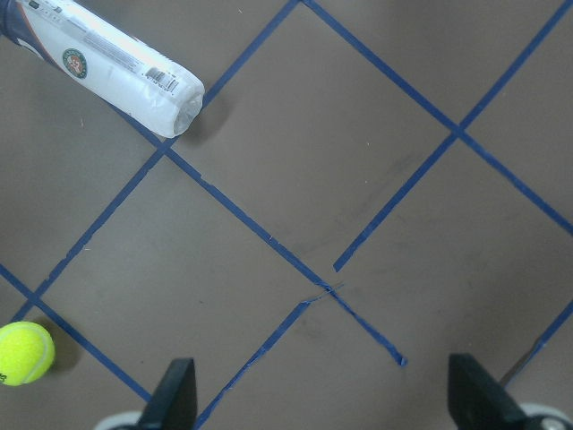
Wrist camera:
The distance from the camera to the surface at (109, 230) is 490 millimeters.
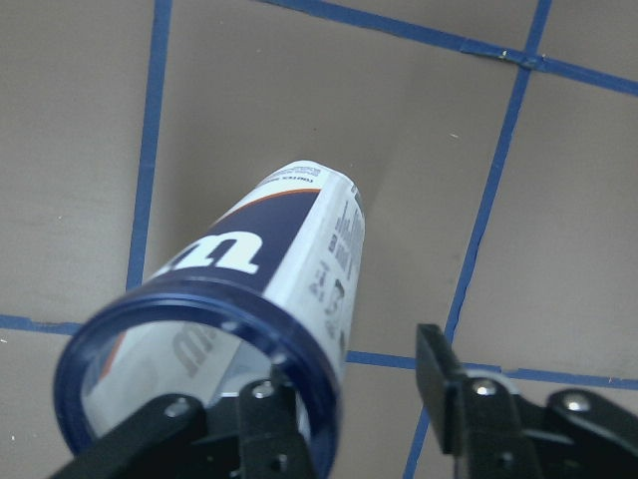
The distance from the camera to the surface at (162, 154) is 301 millimeters.
